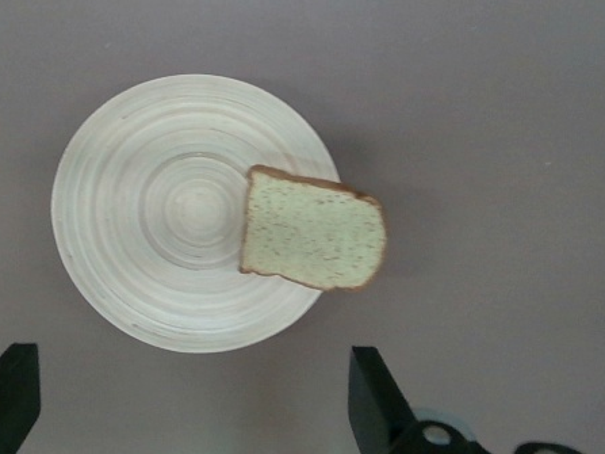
Question: How far is the plate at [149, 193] from where the fingertips are, in centimeters? Just the number.
Answer: 40.3

Question: Distance from the jaw tips to the bread along the approach axis, in centimeters? Just the number.
Answer: 35.3

Question: You're trying to reach the bread. Move left or right?
Answer: right

